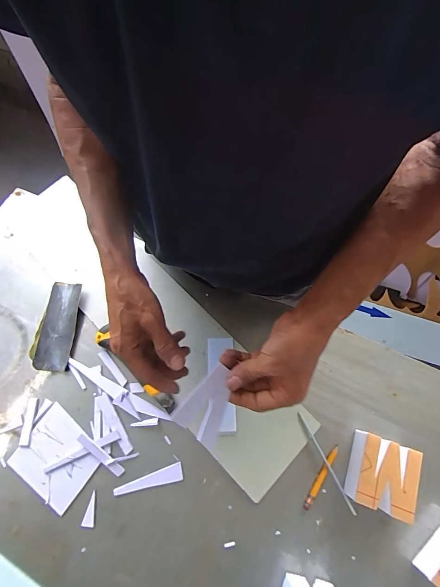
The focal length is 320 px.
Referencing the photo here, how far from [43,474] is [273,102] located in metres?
0.540

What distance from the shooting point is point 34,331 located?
509 mm

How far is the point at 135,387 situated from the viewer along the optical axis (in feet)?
1.577

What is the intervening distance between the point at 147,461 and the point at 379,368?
36.6 cm

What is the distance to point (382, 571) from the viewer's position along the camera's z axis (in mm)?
416

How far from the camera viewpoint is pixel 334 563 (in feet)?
1.374

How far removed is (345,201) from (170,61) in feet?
0.660

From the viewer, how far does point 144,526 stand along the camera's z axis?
434 millimetres

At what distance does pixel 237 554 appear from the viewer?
0.422 meters

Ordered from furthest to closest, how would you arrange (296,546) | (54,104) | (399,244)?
1. (296,546)
2. (54,104)
3. (399,244)

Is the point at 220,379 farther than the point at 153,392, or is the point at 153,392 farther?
the point at 153,392

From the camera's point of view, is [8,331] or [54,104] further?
[8,331]

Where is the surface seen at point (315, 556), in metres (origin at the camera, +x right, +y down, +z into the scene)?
(0.124, 0.340, 0.421)

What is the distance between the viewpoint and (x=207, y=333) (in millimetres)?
498

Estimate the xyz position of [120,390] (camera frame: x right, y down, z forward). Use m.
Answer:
(-0.147, 0.142, 0.476)

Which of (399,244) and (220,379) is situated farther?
(220,379)

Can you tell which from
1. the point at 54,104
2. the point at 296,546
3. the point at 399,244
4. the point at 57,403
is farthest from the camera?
the point at 57,403

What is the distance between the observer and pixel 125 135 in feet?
0.974

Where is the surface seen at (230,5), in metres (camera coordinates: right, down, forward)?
(0.009, -0.239, 0.258)

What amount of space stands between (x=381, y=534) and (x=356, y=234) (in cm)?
38.7

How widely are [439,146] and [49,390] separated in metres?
0.578

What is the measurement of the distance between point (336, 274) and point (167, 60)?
25.8 centimetres

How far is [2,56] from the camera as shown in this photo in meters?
1.363
